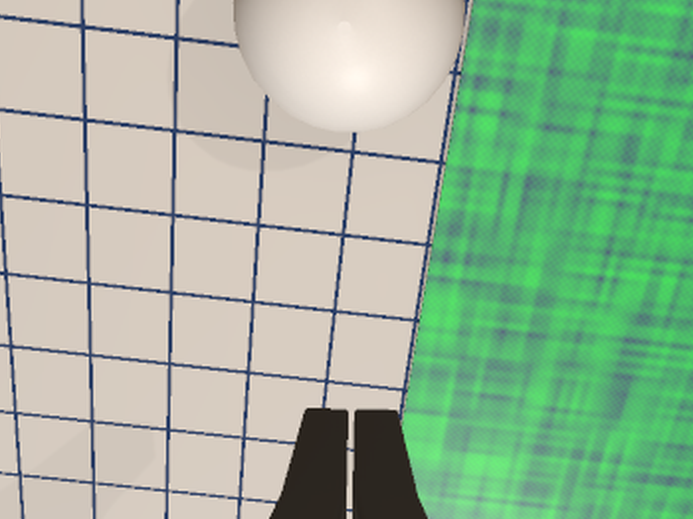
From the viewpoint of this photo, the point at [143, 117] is 0.235 meters away.
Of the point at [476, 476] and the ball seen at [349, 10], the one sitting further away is the point at [476, 476].
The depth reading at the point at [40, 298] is 0.259 meters.
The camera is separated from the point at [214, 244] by 0.249 meters.
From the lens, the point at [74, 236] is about 0.250 meters away.
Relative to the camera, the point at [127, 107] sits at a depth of 0.234 meters.
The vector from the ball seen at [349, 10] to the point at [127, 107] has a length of 0.094 meters.
